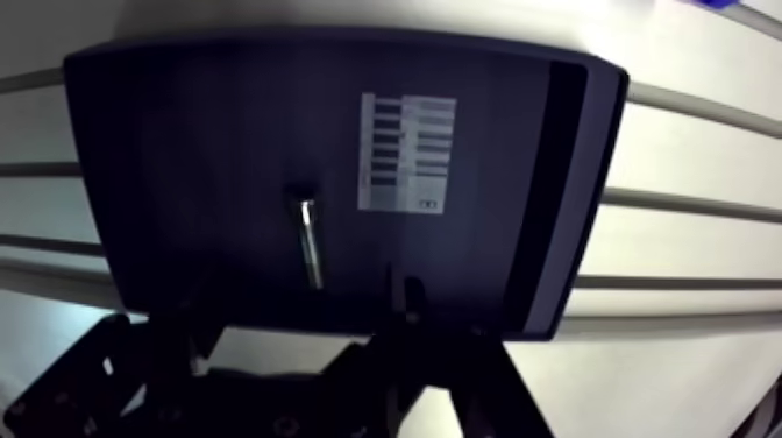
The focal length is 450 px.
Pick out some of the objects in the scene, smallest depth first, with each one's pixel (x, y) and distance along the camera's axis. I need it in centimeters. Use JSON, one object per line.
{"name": "silver metal rod", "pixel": [50, 77], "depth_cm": 16.6}
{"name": "silver metal rod", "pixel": [684, 104], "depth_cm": 16.7}
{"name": "silver metal rod", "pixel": [307, 216], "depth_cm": 17.8}
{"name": "silver metal rod", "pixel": [44, 169], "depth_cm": 19.1}
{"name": "silver metal rod", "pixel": [631, 198], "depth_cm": 19.2}
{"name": "silver metal rod", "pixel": [25, 242], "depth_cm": 21.6}
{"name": "silver metal rod", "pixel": [584, 282], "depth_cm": 21.7}

